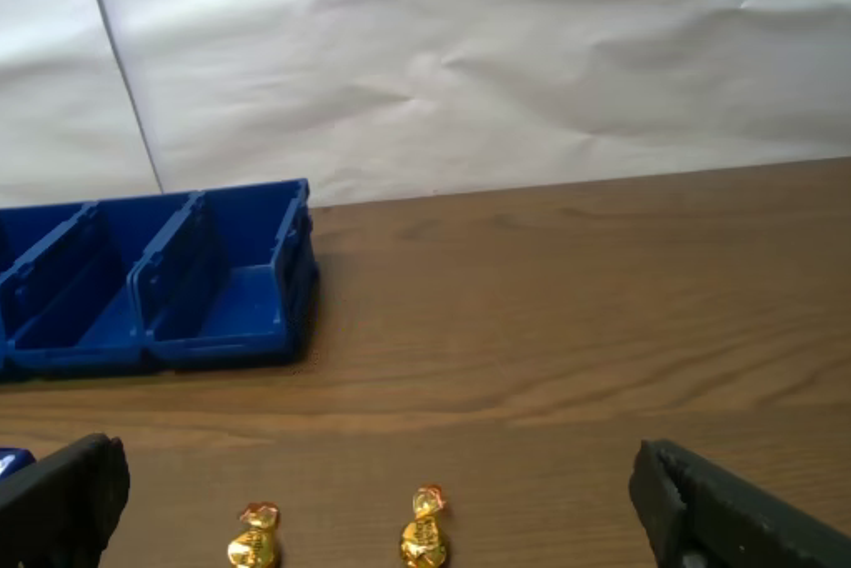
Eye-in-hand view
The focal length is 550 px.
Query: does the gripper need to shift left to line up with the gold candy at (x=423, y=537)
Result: no
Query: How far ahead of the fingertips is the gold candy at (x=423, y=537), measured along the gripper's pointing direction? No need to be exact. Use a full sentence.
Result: Only counting the approach direction, the gold candy at (x=423, y=537) is forward of the fingertip plane by 9cm.
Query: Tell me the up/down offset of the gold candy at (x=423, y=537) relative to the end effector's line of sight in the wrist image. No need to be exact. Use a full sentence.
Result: In the wrist camera image, the vertical offset of the gold candy at (x=423, y=537) from the gripper's pointing line is 16cm down.
